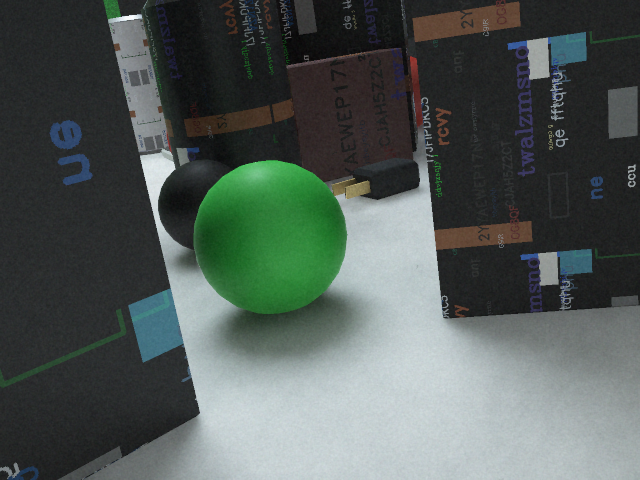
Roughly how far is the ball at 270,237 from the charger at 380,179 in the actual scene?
16.1 cm.

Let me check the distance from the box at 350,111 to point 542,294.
24.3 cm.

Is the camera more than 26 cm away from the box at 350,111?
Yes.

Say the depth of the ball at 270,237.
19.7 cm.

